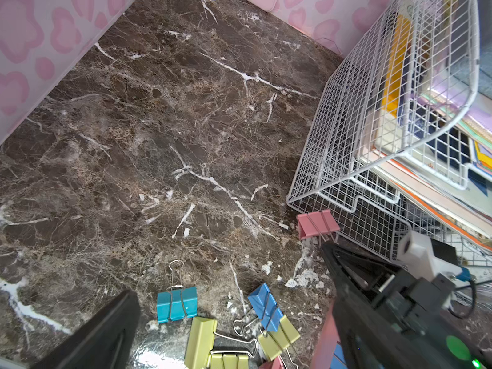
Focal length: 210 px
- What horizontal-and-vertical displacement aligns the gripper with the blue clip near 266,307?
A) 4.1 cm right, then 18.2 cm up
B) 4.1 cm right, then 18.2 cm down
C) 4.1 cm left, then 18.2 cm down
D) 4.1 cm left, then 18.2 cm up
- B
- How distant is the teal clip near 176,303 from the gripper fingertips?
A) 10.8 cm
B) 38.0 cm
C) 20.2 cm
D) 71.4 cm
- C
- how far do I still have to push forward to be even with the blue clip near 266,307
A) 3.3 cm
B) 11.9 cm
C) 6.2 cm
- B
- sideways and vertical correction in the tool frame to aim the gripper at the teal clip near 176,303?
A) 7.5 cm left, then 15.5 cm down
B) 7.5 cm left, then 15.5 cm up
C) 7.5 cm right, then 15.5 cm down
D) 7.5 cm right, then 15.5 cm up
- A
